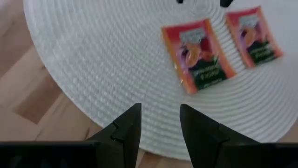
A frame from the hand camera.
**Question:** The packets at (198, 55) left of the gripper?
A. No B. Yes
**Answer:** A.

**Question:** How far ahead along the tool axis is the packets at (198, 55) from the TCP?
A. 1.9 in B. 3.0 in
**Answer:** B.

